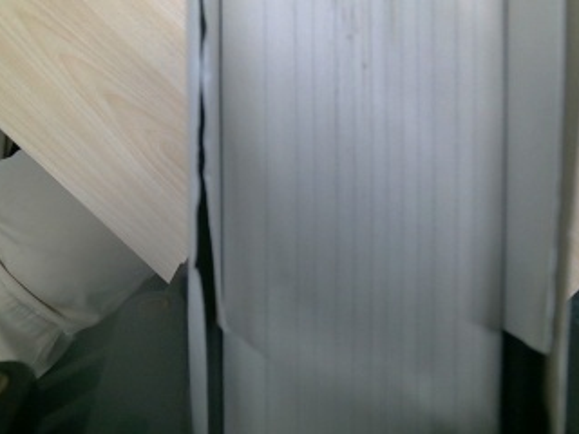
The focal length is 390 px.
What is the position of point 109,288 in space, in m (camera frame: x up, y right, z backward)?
(-0.072, -0.182, -0.393)

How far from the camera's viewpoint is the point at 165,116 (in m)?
0.28

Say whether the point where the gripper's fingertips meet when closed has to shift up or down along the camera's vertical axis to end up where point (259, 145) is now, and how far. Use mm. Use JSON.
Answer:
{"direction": "up", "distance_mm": 18}

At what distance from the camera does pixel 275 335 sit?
0.07 meters

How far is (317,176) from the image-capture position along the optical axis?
67mm

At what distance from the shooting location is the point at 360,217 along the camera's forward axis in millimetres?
67

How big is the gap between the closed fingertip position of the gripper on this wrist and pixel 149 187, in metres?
0.20

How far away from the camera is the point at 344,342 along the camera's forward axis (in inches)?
2.70

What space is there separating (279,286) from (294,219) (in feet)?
0.04

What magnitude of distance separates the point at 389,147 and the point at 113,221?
26.3 centimetres

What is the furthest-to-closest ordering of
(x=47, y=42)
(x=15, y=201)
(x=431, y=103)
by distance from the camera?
1. (x=15, y=201)
2. (x=47, y=42)
3. (x=431, y=103)

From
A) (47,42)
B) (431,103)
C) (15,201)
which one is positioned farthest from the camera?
(15,201)

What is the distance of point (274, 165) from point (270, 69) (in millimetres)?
16

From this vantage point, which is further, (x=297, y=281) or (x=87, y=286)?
(x=87, y=286)

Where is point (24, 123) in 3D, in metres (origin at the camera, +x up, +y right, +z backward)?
(0.068, -0.192, -0.280)

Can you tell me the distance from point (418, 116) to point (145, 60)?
0.26 m

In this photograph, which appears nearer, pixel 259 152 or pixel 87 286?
pixel 259 152

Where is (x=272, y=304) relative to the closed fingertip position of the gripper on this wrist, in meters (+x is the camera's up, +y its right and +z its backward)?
(-0.009, -0.010, 0.044)

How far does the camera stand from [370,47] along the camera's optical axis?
65mm

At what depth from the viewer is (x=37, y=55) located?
27.5cm

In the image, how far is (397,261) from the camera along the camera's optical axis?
0.221ft

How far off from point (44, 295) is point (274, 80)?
39.0 centimetres

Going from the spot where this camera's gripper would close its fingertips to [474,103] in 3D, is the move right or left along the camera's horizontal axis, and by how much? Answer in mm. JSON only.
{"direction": "right", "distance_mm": 24}

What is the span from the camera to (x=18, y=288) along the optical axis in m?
0.35

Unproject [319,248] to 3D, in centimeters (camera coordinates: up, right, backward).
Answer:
(-0.5, 0.5, -6.7)

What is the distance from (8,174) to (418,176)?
0.43 m
